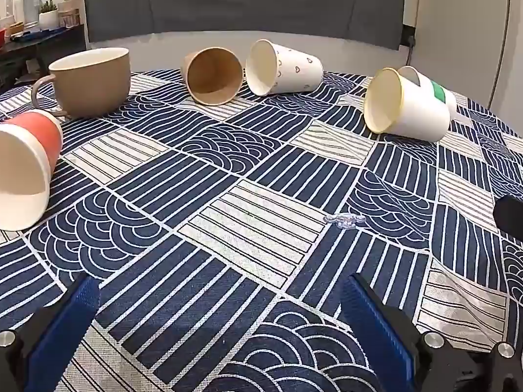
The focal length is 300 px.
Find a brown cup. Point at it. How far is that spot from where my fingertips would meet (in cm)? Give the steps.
Where the fingertips would meet: at (217, 270), depth ~ 13.1 cm
Brown cup: at (213, 75), depth ~ 35.5 cm
Ahead = object depth - fingertip depth = 35.5 - 13.1 = 22.4 cm
Right of the fingertips ~ -0.6 cm
Down from the fingertips ~ -18.1 cm
Total distance = sqrt(ahead**2 + right**2 + down**2) = sqrt(22.4**2 + (-0.6)**2 + (-18.1)**2) = 28.8 cm
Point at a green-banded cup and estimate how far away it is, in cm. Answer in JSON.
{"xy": [435, 91], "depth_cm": 30.6}
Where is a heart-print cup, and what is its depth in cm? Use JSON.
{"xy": [282, 68], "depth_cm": 33.6}
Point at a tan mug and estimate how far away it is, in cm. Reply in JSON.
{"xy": [89, 82], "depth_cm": 28.5}
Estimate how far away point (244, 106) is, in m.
0.348
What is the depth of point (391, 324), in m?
0.074
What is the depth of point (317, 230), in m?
0.184
